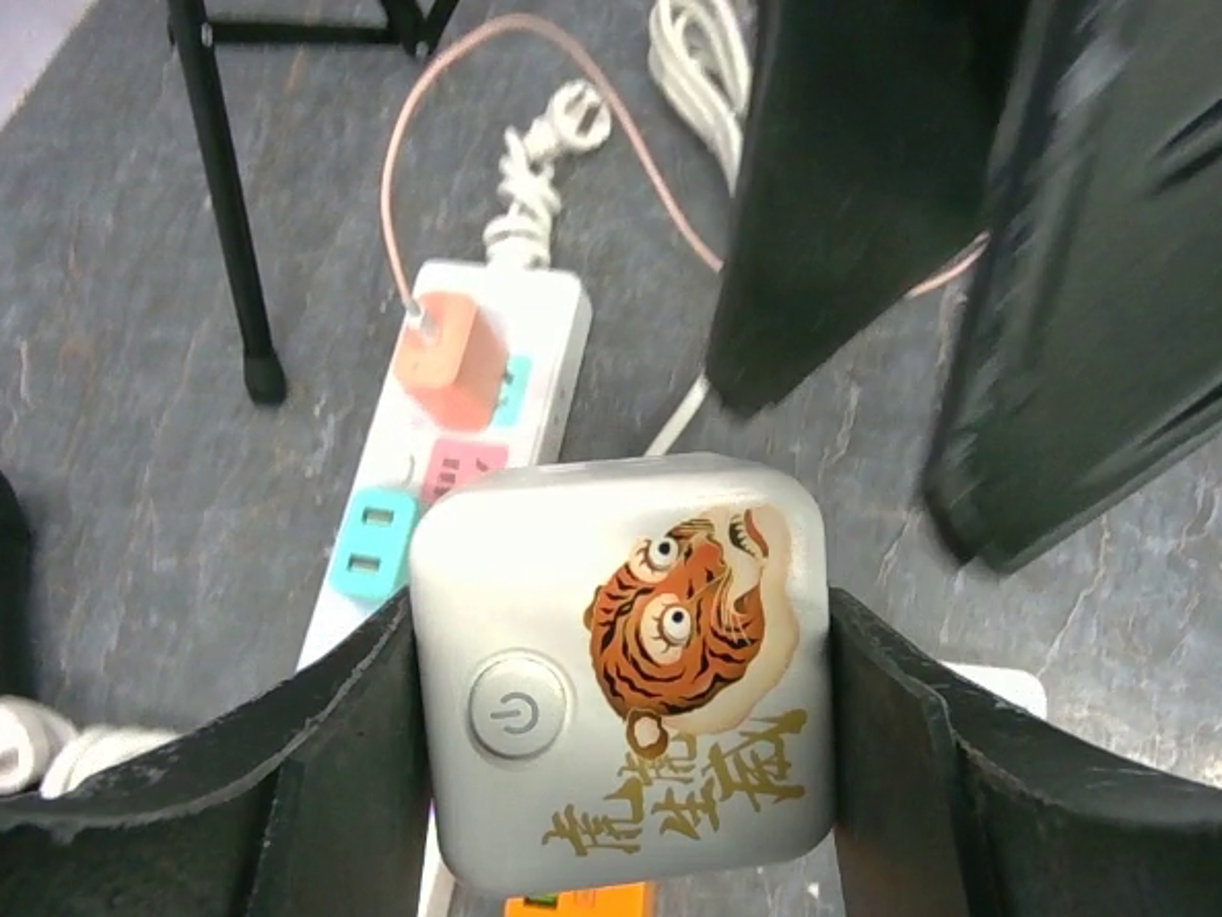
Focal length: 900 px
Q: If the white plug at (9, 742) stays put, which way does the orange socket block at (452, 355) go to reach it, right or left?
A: left
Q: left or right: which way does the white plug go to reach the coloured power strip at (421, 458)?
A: right
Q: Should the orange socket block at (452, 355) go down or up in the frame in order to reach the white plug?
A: down
